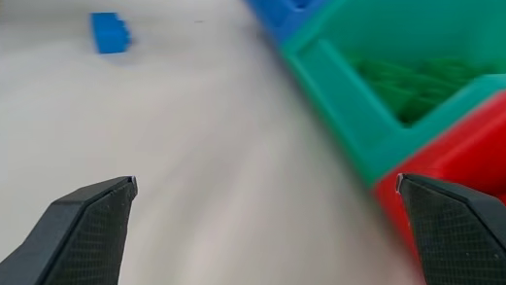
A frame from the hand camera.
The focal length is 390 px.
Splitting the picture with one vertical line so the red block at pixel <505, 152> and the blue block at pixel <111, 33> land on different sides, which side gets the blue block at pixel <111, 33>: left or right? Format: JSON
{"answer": "left"}
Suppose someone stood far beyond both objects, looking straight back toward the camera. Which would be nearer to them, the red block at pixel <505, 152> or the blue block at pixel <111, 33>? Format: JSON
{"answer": "the blue block"}
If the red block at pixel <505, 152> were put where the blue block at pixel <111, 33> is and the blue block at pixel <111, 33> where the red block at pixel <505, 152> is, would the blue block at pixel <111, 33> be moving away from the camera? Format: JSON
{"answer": "no"}
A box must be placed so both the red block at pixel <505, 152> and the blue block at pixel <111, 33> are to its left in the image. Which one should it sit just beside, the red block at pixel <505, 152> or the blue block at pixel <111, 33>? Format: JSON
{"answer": "the red block"}
